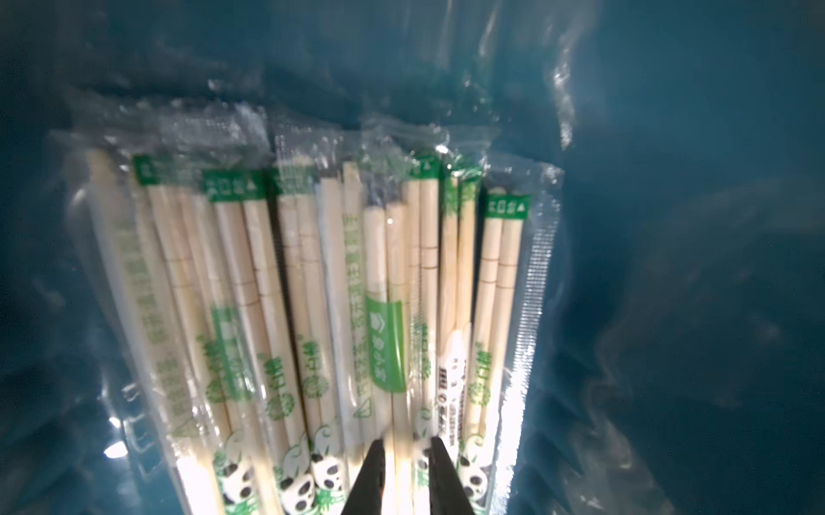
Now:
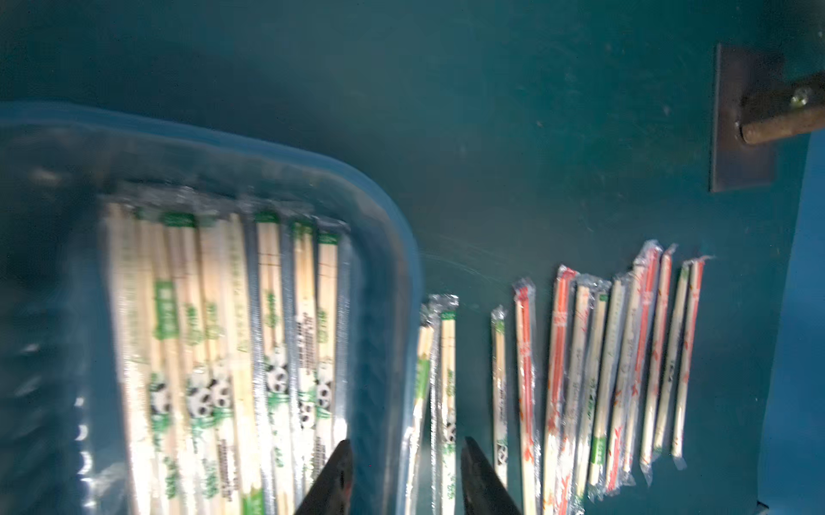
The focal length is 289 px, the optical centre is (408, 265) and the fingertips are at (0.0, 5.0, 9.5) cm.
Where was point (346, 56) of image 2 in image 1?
out of view
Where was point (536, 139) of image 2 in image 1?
out of view
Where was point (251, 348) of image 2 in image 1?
[379, 410]
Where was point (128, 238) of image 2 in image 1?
[132, 227]
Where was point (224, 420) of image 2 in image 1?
[333, 505]
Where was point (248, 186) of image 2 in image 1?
[377, 97]
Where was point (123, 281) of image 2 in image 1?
[136, 310]
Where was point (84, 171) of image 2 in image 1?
[16, 73]
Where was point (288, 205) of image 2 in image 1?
[455, 136]
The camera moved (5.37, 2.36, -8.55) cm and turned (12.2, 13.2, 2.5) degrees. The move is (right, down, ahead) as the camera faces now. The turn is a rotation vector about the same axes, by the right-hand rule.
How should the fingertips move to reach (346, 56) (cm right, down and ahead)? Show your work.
In image 1: out of view, so can't triangulate
Depth by eye ≈ 17.1 cm
Right of the camera ≈ -3.7 cm
Down from the camera ≈ -11.7 cm
From the fingertips = (right, down, depth) - fingertips = (-3.7, -11.7, 17.1) - (0.0, 5.0, 9.5) = (-3.7, -16.7, 7.6) cm
Between the fingers? no
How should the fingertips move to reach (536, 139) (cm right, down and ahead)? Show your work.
In image 1: out of view, so can't triangulate
Depth by eye ≈ 22.8 cm
Right of the camera ≈ 10.2 cm
Down from the camera ≈ -9.4 cm
From the fingertips = (right, down, depth) - fingertips = (10.2, -9.4, 22.8) - (0.0, 5.0, 9.5) = (10.2, -14.4, 13.3) cm
Between the fingers? no
